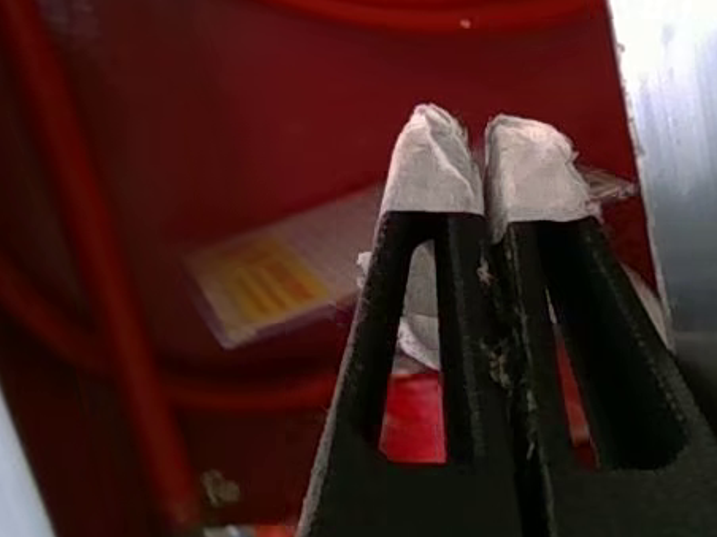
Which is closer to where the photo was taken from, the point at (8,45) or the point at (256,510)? the point at (8,45)
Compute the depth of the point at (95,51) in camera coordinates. about 19.6 inches
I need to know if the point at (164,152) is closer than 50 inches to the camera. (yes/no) yes
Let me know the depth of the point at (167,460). about 20.2 inches
